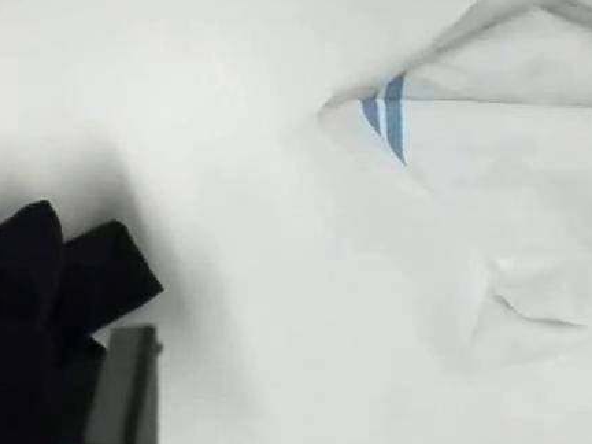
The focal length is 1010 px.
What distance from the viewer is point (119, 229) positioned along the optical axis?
697 millimetres

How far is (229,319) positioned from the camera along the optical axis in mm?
720

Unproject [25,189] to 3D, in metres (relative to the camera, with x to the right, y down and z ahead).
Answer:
(-0.196, -0.023, 0.718)

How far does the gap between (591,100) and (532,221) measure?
78mm

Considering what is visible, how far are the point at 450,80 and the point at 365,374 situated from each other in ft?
0.729

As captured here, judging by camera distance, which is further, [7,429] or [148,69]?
[148,69]

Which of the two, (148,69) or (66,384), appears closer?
(66,384)

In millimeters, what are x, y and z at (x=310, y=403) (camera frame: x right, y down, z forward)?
(10, 132, 727)

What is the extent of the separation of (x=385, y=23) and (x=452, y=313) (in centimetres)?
20.2

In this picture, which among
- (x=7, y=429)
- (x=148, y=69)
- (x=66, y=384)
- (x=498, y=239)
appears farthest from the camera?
(x=148, y=69)

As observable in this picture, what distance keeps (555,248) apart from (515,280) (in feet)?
0.121

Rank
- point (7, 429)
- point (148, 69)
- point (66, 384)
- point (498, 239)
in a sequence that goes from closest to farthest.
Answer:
point (7, 429)
point (66, 384)
point (498, 239)
point (148, 69)

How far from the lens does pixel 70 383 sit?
0.563m

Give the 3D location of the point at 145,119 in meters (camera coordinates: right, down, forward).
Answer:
(-0.105, -0.071, 0.698)

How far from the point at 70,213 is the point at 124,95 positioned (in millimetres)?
95

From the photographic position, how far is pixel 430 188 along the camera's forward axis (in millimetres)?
639

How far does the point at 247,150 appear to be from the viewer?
2.281 feet

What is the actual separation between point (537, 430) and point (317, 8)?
33.1 cm

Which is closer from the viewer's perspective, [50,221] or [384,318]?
[50,221]

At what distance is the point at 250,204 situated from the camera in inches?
27.66

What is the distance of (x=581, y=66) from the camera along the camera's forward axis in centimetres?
60.7

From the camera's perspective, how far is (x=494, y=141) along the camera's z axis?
0.619m

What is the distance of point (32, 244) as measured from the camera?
0.580 meters
